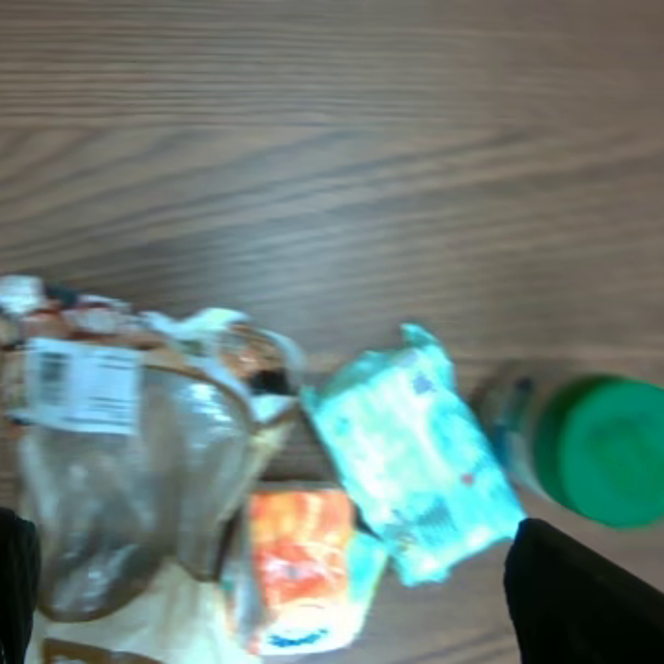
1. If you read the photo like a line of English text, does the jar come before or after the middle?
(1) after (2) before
1
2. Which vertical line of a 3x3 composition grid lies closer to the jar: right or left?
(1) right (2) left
1
